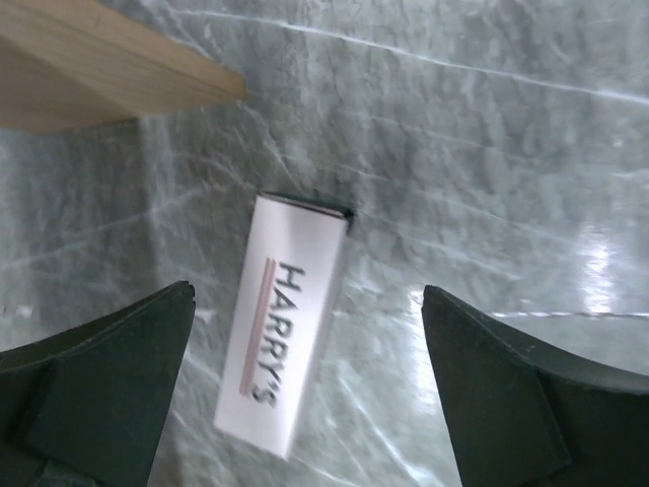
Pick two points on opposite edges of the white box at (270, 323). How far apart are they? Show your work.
Actual size ≈ 5.9 cm
Opposite edges: (234, 317), (324, 334)
Size in the image = √((324 - 234)² + (334 - 317)²) = 92 px
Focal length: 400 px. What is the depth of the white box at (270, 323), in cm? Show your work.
Distance from the camera = focal length × actual size / size in the image = 400 × 5.9 / 92 = 25.7 cm
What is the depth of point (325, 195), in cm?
26.2
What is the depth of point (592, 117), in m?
0.209
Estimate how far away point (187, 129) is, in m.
0.288
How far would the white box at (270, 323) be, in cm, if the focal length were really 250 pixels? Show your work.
Distance from the camera = focal length × actual size / size in the image = 250 × 5.9 / 92 = 16.0 cm
